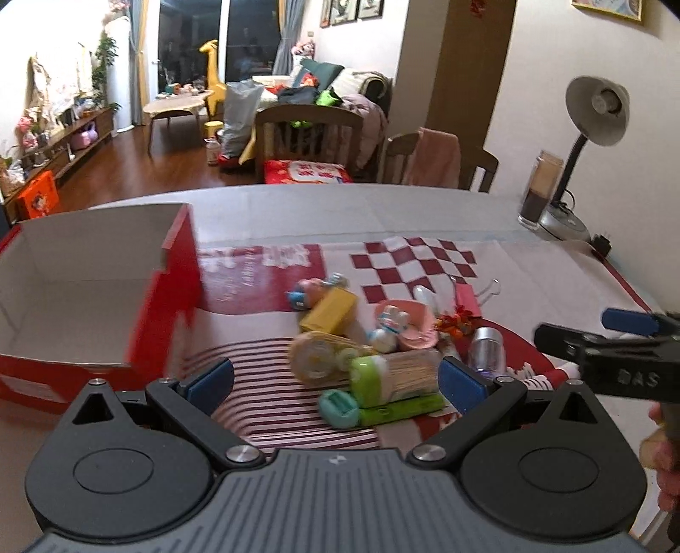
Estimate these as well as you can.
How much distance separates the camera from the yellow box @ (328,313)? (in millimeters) ~315 mm.
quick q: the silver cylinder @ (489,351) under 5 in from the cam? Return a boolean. False
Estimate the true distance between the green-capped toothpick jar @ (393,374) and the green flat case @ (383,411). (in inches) ~1.3 in.
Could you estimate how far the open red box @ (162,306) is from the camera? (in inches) ~9.0 in.
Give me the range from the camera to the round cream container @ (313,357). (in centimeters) ~27.4 cm.
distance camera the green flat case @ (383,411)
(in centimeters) ~25.7 cm.
